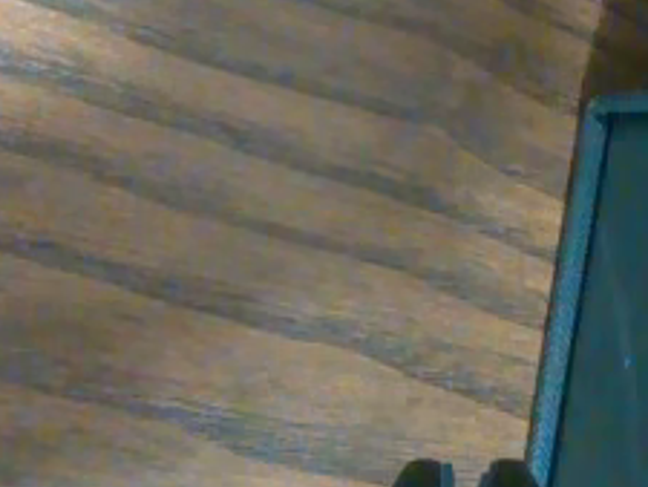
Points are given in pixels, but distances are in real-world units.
direct distance the spot at (x=105, y=468)–the spot at (x=27, y=255): 28 millimetres
sensor-to-spot at (x=67, y=341) distance: 119 millimetres
lens-to-spot at (x=105, y=229) distance: 119 millimetres
